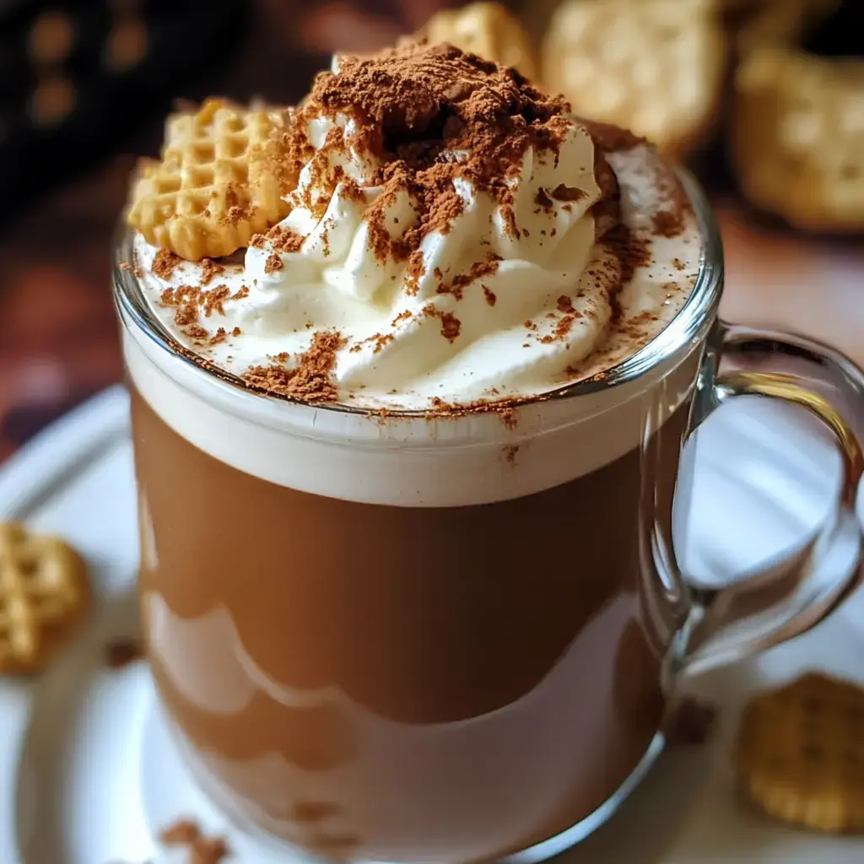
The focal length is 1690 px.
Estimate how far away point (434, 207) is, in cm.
22.8
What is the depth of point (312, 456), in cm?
22.0
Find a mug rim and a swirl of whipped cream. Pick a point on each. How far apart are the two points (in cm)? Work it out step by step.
Mug rim: pixel (608, 381), depth ≈ 21.9 cm
Swirl of whipped cream: pixel (438, 245), depth ≈ 22.5 cm
Difference in the image plane ≈ 2.9 cm
Depth difference = 22.5 - 21.9 = 0.6 cm
Straight-line distance = sqrt(difference in the image plane^2 + depth difference^2) = sqrt(2.9^2 + 0.6^2) = 3.0 cm
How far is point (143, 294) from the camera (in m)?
0.235
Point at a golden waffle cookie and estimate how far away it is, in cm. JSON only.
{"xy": [210, 182], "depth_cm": 24.4}
